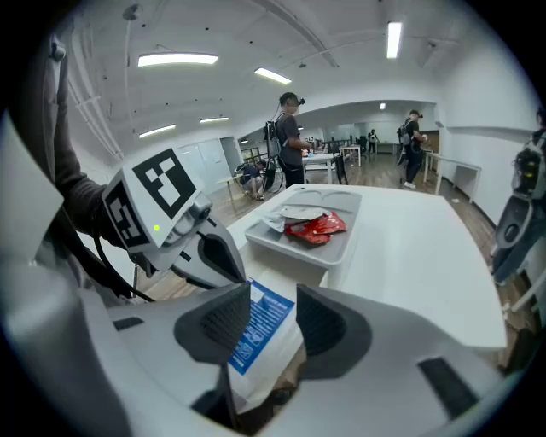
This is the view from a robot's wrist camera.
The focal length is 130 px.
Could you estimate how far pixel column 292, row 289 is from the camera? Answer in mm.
194 millimetres.
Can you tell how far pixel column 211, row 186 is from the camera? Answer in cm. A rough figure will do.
496 centimetres.
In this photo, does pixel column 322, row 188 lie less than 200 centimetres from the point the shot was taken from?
Yes.
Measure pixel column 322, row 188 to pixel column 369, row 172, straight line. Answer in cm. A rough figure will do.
361 centimetres.
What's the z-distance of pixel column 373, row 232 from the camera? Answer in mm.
281 millimetres.
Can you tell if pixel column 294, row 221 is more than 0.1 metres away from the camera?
Yes.
